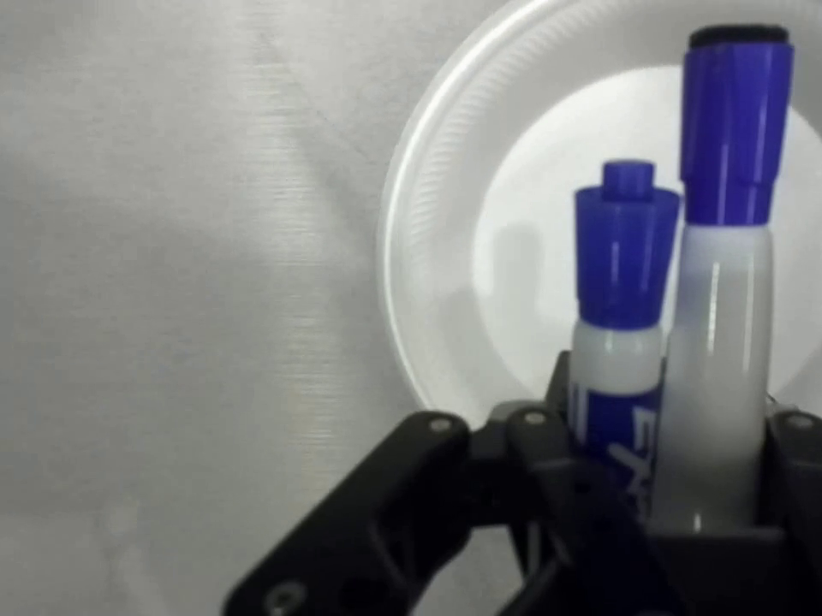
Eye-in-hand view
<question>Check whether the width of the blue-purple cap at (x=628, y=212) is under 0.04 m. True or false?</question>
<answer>true</answer>
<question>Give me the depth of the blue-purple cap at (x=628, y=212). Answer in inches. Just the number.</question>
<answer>4.4</answer>
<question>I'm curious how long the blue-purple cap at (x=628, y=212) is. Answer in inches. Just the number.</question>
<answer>1.2</answer>
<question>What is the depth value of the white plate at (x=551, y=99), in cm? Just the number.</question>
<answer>24.3</answer>
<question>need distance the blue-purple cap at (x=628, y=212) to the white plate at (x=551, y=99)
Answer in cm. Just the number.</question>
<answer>14.5</answer>
